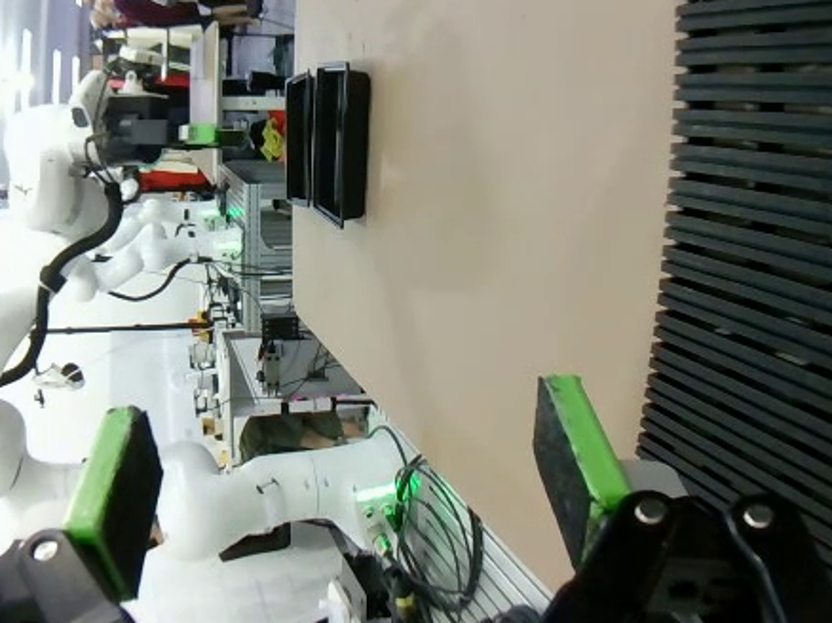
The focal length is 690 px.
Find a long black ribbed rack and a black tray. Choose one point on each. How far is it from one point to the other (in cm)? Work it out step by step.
Long black ribbed rack: pixel (815, 377), depth: about 22.0 cm
Black tray: pixel (342, 88), depth: about 78.3 cm
Difference across the image: about 30.2 cm
Depth difference = 78.3 - 22.0 = 56.3 cm
Straight-line distance = sqrt(difference across the image^2 + depth difference^2) = sqrt(30.2^2 + 56.3^2) = 63.9 cm
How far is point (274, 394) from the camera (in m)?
3.42
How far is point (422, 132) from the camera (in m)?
0.63
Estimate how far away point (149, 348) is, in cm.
286.6
